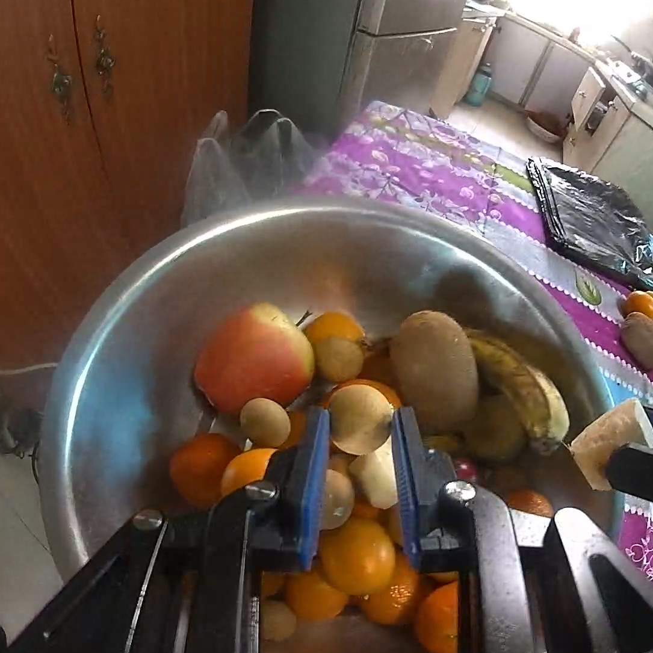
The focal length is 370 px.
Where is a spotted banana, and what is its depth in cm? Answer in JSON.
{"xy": [524, 389], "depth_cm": 18.2}
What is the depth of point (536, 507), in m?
0.16
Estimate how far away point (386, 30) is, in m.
0.58
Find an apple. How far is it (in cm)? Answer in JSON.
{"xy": [253, 365], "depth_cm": 17.5}
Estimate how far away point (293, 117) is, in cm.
81.7
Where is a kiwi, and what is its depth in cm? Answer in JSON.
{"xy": [440, 371], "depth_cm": 18.2}
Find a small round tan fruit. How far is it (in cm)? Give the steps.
Pixel: (362, 419)
Edges: (345, 452), (371, 381)
Size in the image = sqrt((371 - 345)**2 + (452 - 381)**2) = 76 px
Actual size ~ 2.7 cm
Depth = focal length * actual size / size in the image = 370 * 2.7 / 76 = 13.1 cm
